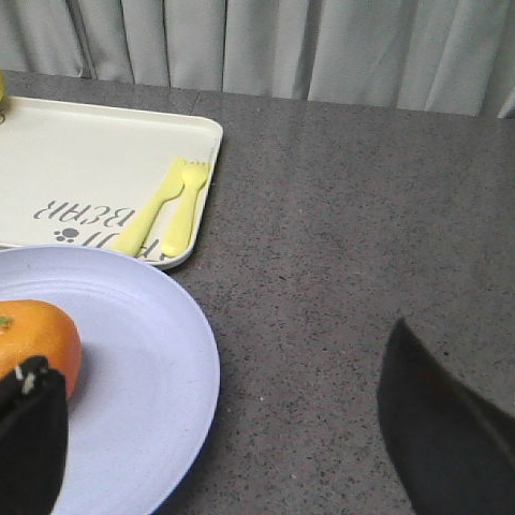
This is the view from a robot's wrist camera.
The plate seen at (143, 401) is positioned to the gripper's left.
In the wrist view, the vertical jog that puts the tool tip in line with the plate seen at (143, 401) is 128 mm down.
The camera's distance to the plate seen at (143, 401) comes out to 317 mm.
